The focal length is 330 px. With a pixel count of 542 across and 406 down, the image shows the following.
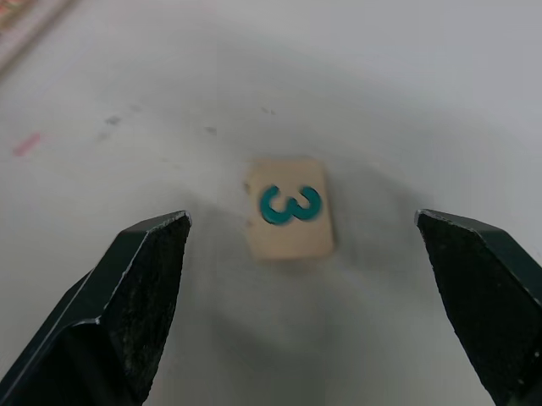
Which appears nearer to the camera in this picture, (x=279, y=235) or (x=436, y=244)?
(x=436, y=244)

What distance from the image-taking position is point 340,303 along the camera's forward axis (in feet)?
0.334

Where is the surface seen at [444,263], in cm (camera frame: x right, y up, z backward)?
(4.5, -1.7, -8.5)

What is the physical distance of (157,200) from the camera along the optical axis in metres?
0.115

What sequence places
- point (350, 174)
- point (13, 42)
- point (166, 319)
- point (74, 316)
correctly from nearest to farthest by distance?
1. point (74, 316)
2. point (166, 319)
3. point (350, 174)
4. point (13, 42)

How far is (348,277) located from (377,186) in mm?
36

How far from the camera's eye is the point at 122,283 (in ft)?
0.199

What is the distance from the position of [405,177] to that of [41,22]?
173 mm

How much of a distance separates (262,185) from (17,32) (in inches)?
5.17

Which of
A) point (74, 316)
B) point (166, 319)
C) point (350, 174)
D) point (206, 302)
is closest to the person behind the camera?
point (74, 316)

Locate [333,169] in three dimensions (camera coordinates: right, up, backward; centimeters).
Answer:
(2.3, 1.1, -12.3)

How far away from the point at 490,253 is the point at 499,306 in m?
0.011

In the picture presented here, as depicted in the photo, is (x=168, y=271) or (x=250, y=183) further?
(x=250, y=183)

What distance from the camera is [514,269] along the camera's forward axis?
0.063 meters

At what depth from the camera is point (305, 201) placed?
11.4cm

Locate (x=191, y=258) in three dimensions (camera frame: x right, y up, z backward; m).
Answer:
(-0.025, -0.019, -0.106)

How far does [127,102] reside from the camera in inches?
5.30

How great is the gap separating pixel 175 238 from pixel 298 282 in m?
0.041

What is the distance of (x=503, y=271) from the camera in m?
0.064

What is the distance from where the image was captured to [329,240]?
108 mm

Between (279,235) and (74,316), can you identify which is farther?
(279,235)

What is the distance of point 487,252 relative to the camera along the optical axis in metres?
0.068

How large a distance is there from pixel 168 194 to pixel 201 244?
0.023 meters
